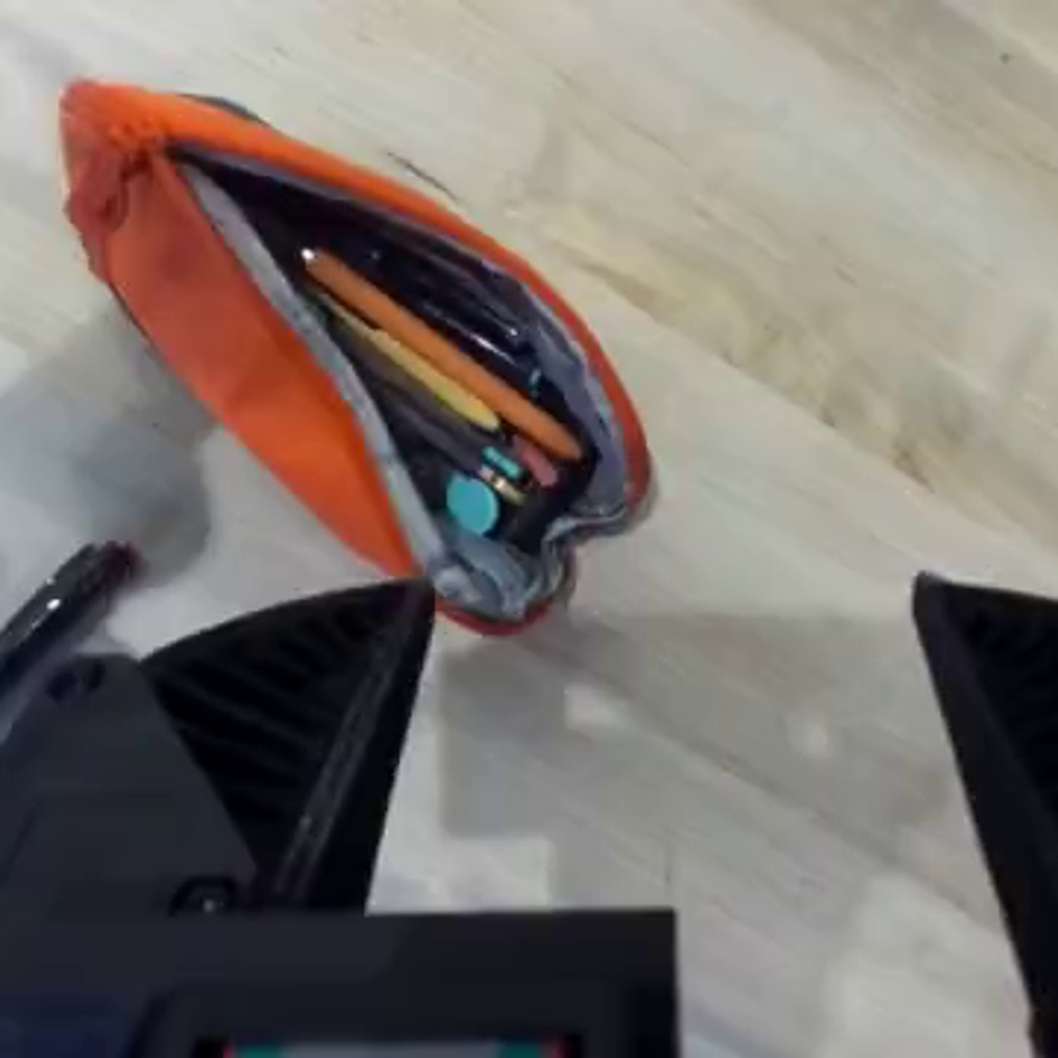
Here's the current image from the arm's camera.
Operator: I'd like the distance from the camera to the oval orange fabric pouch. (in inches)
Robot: approx. 13 inches
